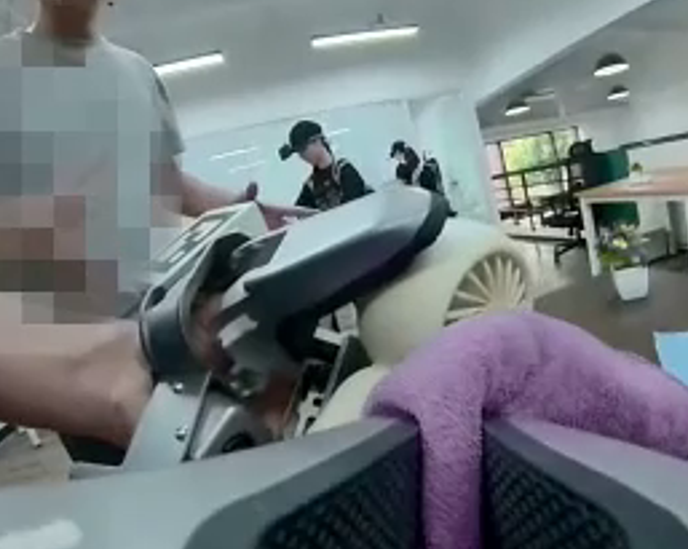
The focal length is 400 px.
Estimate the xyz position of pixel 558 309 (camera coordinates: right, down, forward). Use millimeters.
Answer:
(433, 82, 755)

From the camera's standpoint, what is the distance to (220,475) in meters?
0.08

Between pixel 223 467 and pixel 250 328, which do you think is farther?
pixel 250 328

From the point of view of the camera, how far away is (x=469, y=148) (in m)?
5.23

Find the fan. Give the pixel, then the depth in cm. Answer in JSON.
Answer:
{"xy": [445, 282], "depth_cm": 13.2}

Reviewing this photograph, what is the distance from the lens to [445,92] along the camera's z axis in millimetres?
5186

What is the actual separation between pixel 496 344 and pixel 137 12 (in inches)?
212.39

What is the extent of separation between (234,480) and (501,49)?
535.5 centimetres

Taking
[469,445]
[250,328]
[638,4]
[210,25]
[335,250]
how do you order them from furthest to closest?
[210,25] > [638,4] > [250,328] > [335,250] > [469,445]

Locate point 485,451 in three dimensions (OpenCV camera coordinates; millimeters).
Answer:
(34, 46, 96)

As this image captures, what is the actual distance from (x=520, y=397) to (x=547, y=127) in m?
6.44

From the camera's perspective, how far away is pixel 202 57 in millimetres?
3826

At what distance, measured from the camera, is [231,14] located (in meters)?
4.42

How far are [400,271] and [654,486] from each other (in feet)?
0.32

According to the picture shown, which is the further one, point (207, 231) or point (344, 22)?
point (344, 22)

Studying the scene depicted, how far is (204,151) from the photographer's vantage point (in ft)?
17.28

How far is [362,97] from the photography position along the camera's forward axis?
5.18 meters

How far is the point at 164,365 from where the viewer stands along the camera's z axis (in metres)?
0.17
